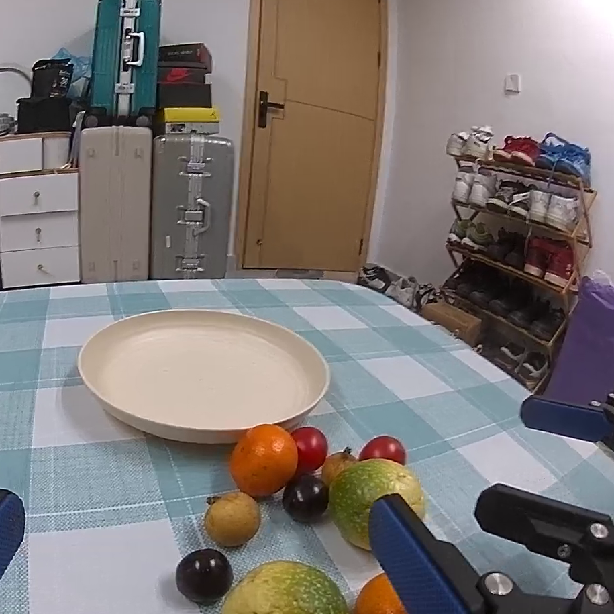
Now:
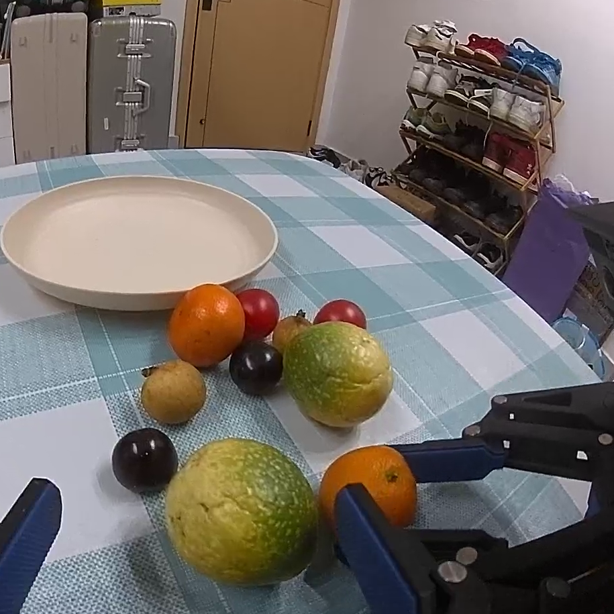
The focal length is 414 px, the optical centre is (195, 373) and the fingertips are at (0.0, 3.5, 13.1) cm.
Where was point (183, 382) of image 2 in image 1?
[242, 511]
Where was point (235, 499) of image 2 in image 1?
[282, 609]
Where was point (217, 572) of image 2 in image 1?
out of view
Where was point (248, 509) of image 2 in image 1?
out of view
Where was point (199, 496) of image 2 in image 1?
[252, 606]
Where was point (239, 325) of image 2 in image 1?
[292, 462]
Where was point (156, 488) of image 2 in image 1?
[212, 599]
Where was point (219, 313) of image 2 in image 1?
[275, 451]
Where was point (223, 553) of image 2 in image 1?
out of view
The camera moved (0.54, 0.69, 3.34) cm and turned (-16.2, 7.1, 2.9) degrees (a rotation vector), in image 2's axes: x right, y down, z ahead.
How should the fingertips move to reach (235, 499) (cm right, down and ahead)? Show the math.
Same point in image 1: (282, 609)
Lens distortion: too large to triangulate
Estimated depth ≈ 12.7 cm
Right of the camera ≈ 1.3 cm
Down from the camera ≈ 4.0 cm
Offset = (right, down, depth) − fingertips = (1.3, 4.0, 12.7) − (0.0, 3.5, 13.1) = (1.3, 0.5, -0.4) cm
Would the fingertips close on that exact spot? yes
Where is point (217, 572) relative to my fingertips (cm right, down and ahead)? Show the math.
Same point in image 1: out of view, so can't triangulate
Estimated depth ≈ 12.9 cm
Right of the camera ≈ 0.8 cm
Down from the camera ≈ 6.8 cm
Offset = (right, down, depth) − fingertips = (0.8, 6.8, 12.9) − (0.0, 3.5, 13.1) = (0.8, 3.3, -0.2) cm
Would the fingertips close on that exact spot? no
